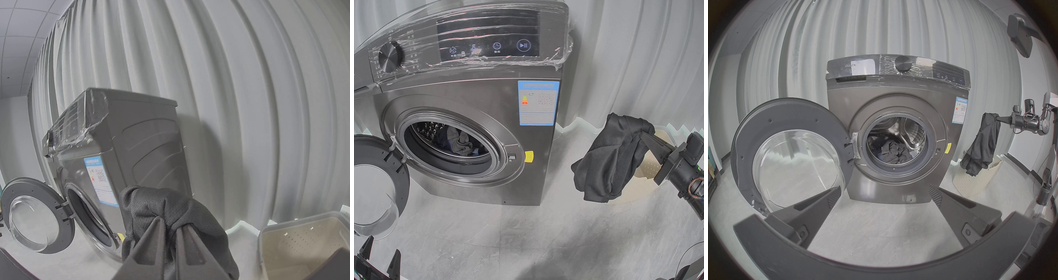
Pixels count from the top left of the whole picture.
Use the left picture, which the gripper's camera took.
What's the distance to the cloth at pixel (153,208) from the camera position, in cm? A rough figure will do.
8 cm

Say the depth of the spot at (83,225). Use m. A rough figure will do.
0.42 m

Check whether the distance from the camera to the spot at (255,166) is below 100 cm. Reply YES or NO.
YES

